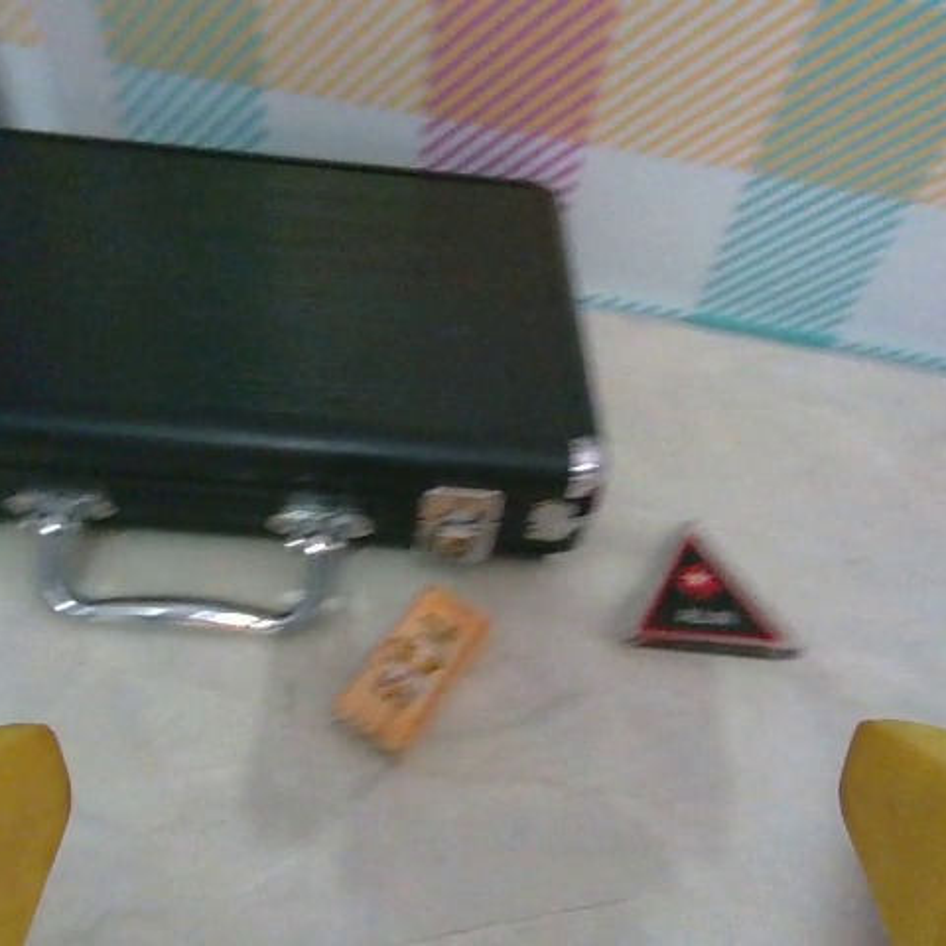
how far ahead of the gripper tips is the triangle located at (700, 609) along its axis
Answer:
18.3 cm.
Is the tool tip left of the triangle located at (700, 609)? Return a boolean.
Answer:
True
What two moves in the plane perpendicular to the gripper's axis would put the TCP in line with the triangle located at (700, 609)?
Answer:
10.0 cm right / 10.9 cm down.
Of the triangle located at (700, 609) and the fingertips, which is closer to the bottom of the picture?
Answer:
The fingertips.
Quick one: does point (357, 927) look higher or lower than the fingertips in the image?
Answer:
Lower.
